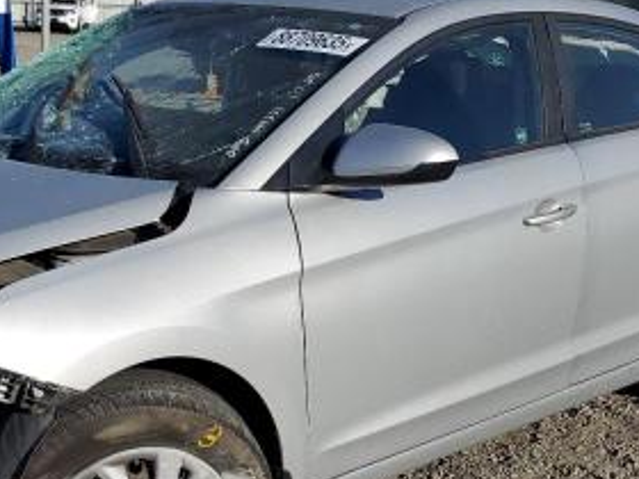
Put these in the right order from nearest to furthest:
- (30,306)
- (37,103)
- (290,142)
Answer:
(30,306) → (290,142) → (37,103)

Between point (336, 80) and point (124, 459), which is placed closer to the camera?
point (124, 459)

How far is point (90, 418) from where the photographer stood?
9.25 ft

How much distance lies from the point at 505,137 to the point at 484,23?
1.24 ft

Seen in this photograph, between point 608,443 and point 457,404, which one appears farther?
point 608,443

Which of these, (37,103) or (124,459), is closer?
(124,459)

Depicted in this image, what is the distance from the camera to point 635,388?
16.7ft

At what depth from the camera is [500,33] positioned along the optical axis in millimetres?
4047

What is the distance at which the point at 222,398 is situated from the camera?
3.16 m

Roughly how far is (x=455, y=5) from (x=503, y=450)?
1618 millimetres

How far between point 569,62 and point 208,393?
6.18ft

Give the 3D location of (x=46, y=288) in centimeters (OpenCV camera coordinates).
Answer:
(-64, 11, 281)

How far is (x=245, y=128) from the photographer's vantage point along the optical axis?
3.45 metres

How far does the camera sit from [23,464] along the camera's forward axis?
275 centimetres

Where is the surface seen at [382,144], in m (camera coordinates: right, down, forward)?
(0.16, -0.25, 3.29)

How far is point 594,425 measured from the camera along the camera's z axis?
4755mm

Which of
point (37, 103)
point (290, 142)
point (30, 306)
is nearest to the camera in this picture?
point (30, 306)

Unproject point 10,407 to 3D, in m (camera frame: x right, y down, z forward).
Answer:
(-0.73, 0.39, 2.79)

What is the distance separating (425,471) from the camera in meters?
4.27

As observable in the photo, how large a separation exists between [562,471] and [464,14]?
5.31ft

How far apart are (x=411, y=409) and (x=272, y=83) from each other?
3.42 feet

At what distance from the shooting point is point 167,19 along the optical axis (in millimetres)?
4234

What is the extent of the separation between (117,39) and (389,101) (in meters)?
1.12
